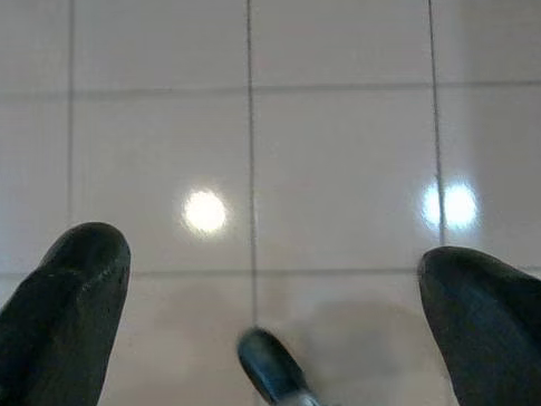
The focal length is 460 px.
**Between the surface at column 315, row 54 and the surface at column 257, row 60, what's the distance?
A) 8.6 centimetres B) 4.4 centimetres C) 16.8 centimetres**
A

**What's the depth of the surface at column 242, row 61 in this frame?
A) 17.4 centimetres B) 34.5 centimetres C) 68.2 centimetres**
C

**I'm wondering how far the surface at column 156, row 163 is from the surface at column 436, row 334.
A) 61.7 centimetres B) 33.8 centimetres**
A

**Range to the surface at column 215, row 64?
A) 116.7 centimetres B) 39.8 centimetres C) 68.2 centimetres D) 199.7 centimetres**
C

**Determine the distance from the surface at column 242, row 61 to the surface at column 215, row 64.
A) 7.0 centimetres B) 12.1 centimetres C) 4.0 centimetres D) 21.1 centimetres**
C

